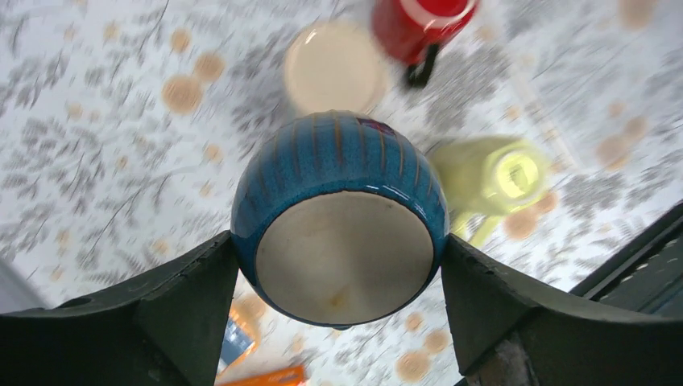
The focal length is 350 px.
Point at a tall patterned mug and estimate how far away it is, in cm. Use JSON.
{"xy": [340, 227], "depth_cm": 11.2}
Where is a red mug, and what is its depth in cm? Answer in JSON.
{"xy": [416, 24], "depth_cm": 30.1}
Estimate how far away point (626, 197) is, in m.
0.430
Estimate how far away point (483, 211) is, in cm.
31.9
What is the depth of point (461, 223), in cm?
38.5
